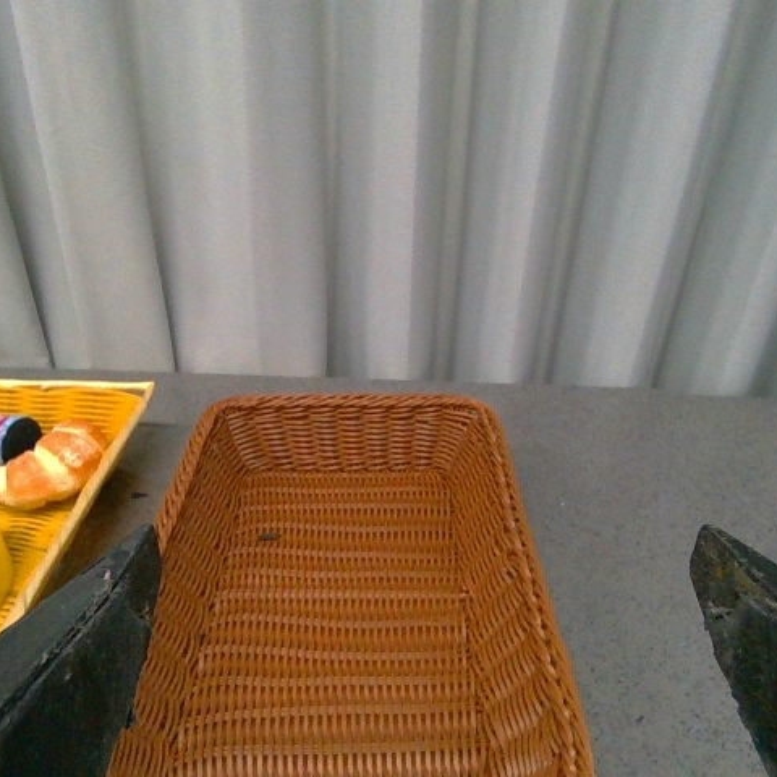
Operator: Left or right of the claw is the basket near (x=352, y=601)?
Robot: Left
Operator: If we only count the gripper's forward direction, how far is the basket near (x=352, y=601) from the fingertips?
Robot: About 229 millimetres
